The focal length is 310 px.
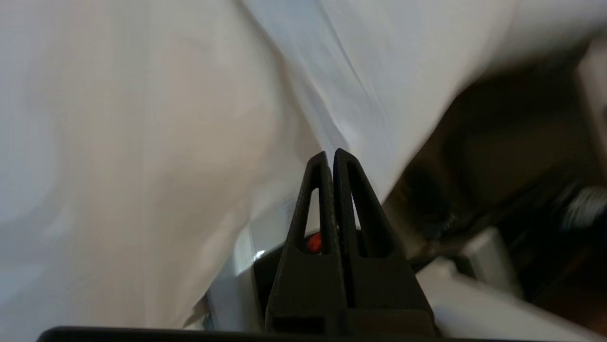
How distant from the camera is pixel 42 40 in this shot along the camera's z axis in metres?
0.21

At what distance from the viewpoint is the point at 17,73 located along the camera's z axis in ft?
0.70

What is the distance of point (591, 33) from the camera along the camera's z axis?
21.34 inches

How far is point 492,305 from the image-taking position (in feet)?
1.08

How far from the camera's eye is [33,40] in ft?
0.68
